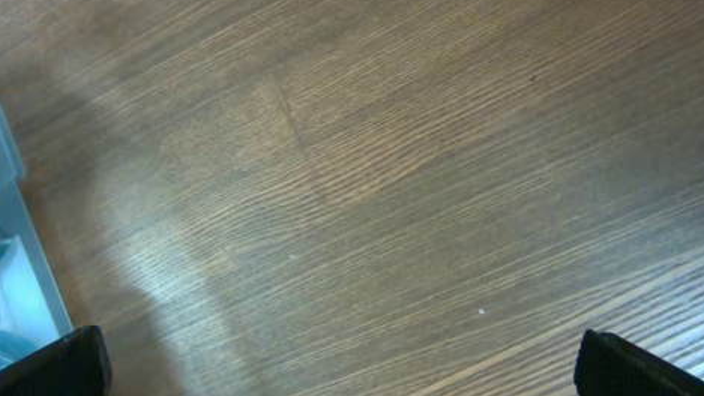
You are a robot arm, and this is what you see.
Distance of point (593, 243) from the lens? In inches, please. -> 11.3 in.
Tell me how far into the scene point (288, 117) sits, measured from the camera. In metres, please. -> I'd say 0.316 m.
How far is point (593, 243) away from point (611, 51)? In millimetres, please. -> Straight line: 116 mm.
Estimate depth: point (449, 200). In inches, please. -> 11.8 in, roughly.
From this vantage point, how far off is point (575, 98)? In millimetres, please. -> Its depth is about 289 mm.
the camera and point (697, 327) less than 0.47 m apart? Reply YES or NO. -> YES.
